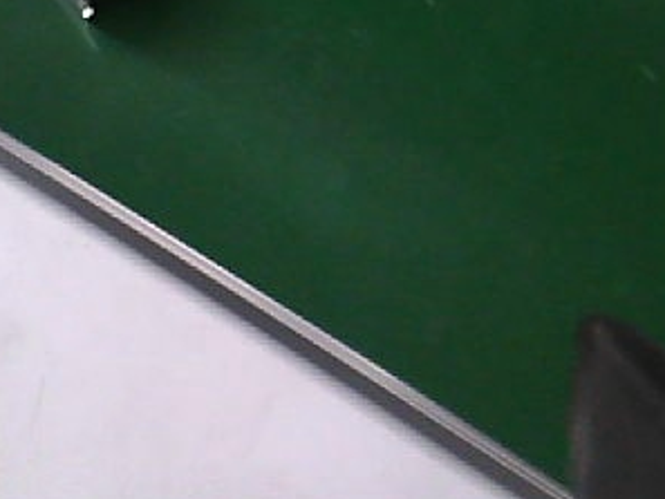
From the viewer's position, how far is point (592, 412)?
0.114m

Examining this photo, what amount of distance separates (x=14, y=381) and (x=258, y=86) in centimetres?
12.9

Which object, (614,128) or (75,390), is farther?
(75,390)

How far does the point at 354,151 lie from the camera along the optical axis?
297 millimetres

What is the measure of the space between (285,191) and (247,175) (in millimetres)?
11

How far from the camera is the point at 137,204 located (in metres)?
0.293

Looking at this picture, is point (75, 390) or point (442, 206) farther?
point (75, 390)

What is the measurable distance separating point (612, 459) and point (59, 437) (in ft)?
0.873

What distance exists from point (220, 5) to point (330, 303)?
9.0cm

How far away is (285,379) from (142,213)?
86 millimetres

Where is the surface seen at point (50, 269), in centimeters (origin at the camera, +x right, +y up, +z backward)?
(-9.2, -0.7, -36.0)

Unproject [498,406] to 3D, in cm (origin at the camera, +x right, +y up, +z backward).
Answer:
(4.1, -3.8, -28.3)

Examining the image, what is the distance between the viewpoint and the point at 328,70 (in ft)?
0.991

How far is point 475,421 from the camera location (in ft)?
0.925

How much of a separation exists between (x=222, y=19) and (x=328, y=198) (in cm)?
6.0

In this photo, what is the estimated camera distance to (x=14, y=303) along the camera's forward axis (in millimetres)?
358

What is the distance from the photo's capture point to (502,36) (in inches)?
12.00

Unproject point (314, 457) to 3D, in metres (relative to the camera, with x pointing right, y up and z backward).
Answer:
(-0.006, -0.063, -0.348)

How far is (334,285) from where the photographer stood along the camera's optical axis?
28.9 centimetres

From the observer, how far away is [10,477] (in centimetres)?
34.6

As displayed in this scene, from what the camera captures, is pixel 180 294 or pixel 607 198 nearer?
pixel 607 198
